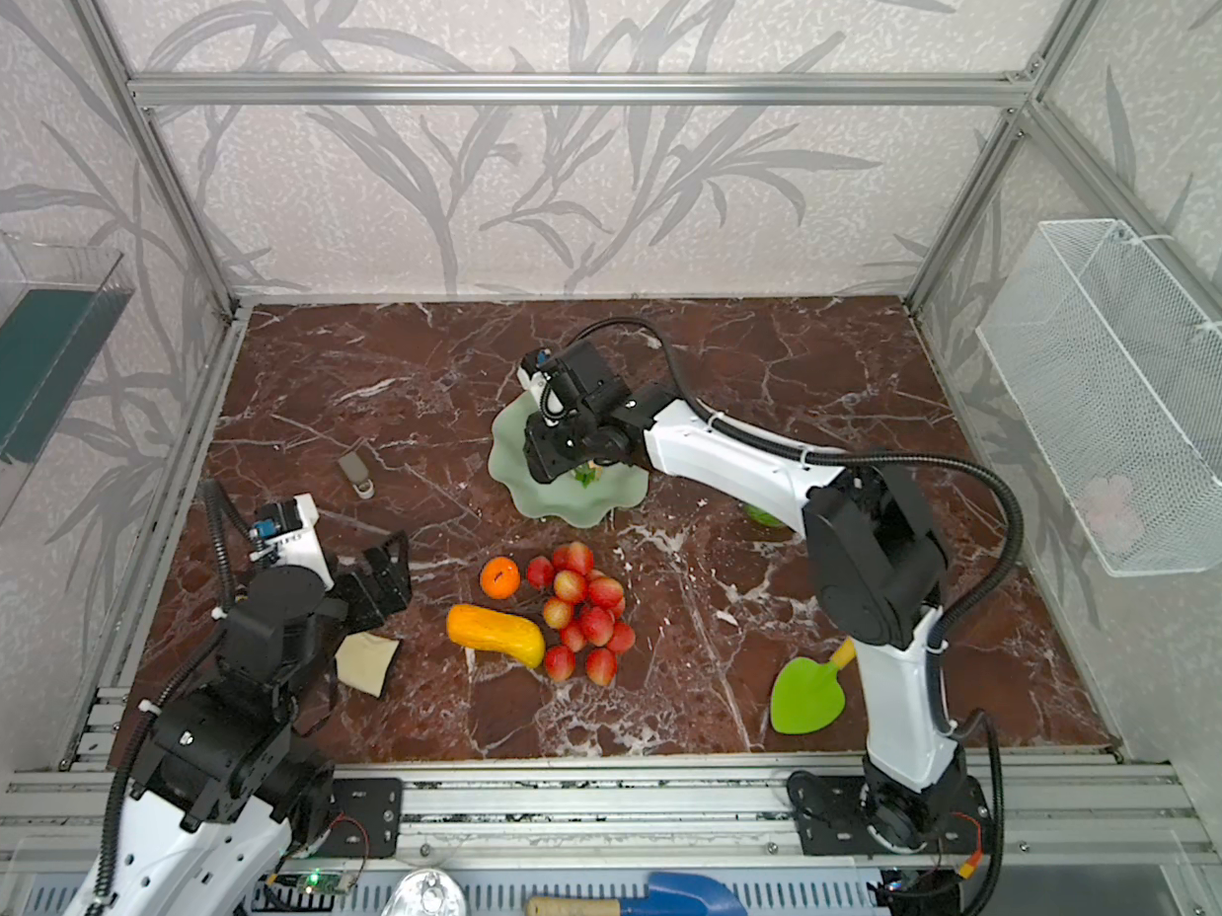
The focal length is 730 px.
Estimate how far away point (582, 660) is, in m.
0.84
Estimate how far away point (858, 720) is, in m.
0.83
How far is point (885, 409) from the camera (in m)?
1.10
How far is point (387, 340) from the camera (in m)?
1.19
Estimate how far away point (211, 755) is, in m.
0.51
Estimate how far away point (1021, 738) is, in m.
0.81
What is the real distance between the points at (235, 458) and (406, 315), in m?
0.35
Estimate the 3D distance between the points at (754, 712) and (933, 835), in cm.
19.4
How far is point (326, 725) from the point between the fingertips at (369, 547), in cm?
18.4
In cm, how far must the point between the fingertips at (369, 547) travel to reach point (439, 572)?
19.1
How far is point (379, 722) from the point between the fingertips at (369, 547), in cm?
21.8
